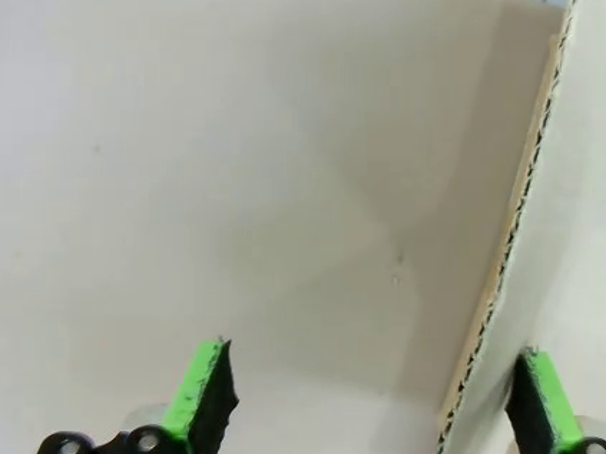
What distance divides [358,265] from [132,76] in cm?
17.8

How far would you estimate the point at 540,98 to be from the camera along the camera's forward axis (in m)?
0.277

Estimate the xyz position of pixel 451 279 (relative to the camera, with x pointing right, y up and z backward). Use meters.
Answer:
(0.089, -0.032, -0.303)

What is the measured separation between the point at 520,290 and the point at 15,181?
31.5 centimetres

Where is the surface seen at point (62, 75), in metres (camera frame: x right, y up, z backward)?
(-0.154, 0.096, -0.297)

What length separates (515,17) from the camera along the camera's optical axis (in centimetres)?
27.2

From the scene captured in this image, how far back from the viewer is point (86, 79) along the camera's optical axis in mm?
296

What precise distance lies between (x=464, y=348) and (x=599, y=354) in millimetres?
96

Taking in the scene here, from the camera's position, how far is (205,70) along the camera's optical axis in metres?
0.291

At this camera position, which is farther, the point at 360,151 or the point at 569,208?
the point at 360,151

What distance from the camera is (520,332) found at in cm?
13.6

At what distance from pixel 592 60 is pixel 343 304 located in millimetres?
218

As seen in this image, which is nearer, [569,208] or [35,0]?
[569,208]

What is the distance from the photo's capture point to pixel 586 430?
0.100 meters

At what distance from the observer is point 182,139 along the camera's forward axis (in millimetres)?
299

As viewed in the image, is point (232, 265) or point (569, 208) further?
point (232, 265)

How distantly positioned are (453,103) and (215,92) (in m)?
0.138

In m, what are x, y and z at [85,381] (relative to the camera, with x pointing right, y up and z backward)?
(-0.154, -0.107, -0.333)

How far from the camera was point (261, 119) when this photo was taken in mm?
294

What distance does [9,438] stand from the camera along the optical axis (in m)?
0.349

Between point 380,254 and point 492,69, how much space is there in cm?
12.8
